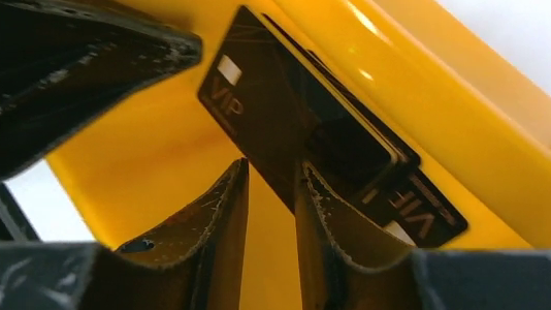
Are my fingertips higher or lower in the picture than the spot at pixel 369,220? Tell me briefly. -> In the picture, the fingertips appear higher than the spot at pixel 369,220.
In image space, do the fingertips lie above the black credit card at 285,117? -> No.
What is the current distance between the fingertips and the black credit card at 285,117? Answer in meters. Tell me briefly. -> My estimate: 0.020 meters.
